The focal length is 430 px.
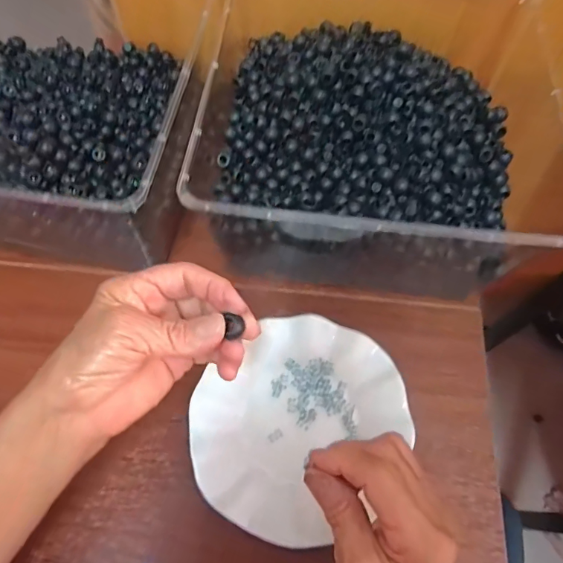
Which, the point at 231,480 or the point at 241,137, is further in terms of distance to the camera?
the point at 241,137

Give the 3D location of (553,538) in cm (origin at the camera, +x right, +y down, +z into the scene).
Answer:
(50.0, 47.4, 78.5)

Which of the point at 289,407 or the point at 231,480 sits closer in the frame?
the point at 231,480

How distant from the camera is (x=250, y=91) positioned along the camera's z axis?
42.8cm

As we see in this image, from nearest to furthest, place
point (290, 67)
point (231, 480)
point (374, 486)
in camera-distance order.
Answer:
point (374, 486)
point (231, 480)
point (290, 67)

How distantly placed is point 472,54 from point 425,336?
349 mm

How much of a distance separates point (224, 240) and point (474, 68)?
15.50 inches

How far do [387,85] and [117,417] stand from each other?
36.5cm

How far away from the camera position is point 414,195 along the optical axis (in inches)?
14.43

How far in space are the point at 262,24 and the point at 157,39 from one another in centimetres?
12.3

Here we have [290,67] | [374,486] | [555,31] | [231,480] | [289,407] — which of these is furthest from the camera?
[555,31]

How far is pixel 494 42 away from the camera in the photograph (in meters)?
0.513

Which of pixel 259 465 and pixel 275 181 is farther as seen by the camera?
pixel 275 181

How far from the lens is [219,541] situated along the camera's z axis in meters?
0.341

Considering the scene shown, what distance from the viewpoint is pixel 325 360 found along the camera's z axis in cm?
39.6

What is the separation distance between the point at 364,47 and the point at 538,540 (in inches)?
35.19

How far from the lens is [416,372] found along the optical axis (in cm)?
40.7

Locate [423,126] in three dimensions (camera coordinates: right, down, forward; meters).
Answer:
(0.121, -0.132, 0.378)

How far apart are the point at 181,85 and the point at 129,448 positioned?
316 millimetres

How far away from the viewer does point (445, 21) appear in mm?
493

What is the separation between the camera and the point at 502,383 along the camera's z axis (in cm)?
95.5

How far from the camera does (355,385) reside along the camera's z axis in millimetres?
386

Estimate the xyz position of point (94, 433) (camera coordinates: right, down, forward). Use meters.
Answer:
(-0.104, 0.085, 0.231)
